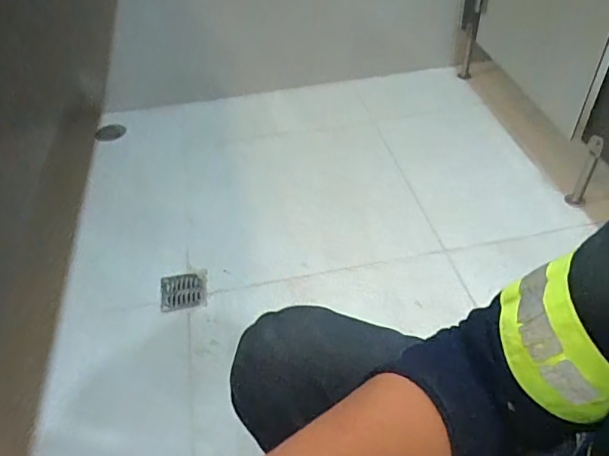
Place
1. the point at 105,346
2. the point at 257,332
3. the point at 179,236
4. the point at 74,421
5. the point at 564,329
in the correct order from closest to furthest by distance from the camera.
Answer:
the point at 564,329
the point at 257,332
the point at 74,421
the point at 105,346
the point at 179,236

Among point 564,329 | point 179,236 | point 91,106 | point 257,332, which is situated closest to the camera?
point 564,329

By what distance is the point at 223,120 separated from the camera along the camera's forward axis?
1.456 meters

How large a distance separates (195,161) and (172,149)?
0.170 metres

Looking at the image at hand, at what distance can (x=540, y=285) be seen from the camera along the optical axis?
288mm

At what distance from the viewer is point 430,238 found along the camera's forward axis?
4.692 ft

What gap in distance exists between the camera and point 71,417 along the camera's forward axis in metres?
0.913

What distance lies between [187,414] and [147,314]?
24.0 centimetres

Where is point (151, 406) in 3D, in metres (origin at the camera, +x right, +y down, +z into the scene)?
(-0.292, 0.342, 0.953)

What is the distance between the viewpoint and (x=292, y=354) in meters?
0.415

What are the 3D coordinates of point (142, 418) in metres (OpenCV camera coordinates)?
(-0.304, 0.359, 0.937)

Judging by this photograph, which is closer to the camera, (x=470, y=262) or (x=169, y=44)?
(x=470, y=262)

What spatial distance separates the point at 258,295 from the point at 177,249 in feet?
1.061

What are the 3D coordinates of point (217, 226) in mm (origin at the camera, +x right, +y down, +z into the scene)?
(-227, -3, 1302)

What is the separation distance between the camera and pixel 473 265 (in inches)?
43.54

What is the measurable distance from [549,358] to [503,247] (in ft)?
3.087

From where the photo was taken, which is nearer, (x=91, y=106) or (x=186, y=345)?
(x=186, y=345)

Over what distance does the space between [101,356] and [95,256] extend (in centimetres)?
34.0

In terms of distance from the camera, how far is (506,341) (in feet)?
0.936

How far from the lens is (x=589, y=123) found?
1251mm

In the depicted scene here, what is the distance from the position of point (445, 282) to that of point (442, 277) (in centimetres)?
1.3

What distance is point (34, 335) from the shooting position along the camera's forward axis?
44.33 inches

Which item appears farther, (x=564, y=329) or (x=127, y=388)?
(x=127, y=388)
